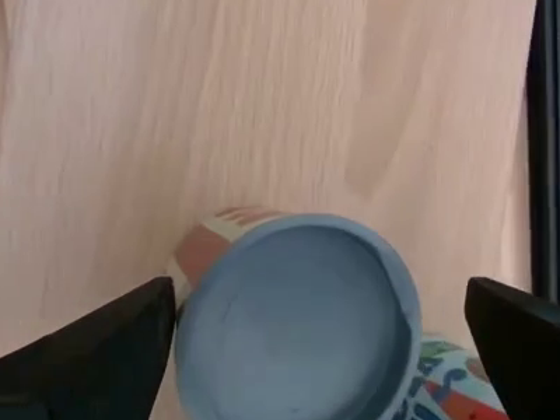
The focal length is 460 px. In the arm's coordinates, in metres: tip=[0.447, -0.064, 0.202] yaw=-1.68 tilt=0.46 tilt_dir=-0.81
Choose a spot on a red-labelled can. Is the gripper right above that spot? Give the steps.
Red-labelled can: pixel (296, 332)
Going straight down, the gripper lands at: (314, 286)
Error right in the image ≈ -0.004 m
Error up in the image ≈ -0.011 m
Image right, in the arm's axes = (cos(yaw), sin(yaw)) = (cos(-1.68), sin(-1.68)) = (-0.109, -0.994)
Image up, in the arm's axes = (-sin(yaw), cos(yaw)) = (0.994, -0.109)
Move = error right × image right + error up × image up = -0.004 × (-0.109, -0.994) + (-0.011) × (0.994, -0.109) = (-0.010, 0.005) m
Target = tip + move = (0.447, -0.064) + (-0.010, 0.005) = (0.437, -0.059) m
Distance to move = √((-0.010)² + 0.005²) = 0.011 m
Lined up (within 0.02 m)? 0.011 < 0.02, so yes
